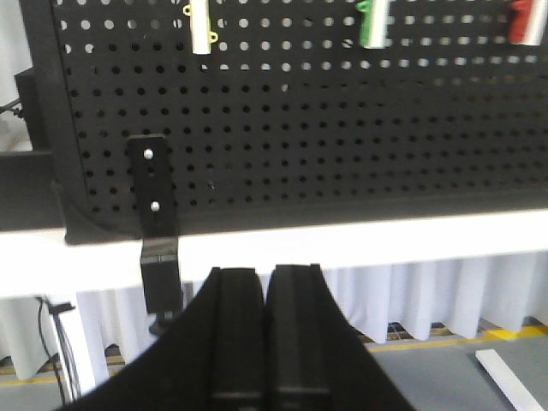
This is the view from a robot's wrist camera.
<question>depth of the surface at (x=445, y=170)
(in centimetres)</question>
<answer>38.7 cm.</answer>
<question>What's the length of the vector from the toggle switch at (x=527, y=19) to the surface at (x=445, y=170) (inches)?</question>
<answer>5.3 in.</answer>
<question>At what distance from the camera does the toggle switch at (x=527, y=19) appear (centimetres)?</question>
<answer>32.7 cm.</answer>
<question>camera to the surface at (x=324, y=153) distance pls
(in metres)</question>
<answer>0.364 m.</answer>
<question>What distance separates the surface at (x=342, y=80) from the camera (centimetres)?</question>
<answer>34.1 cm.</answer>
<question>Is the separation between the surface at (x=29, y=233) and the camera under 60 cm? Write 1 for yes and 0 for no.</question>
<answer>1</answer>
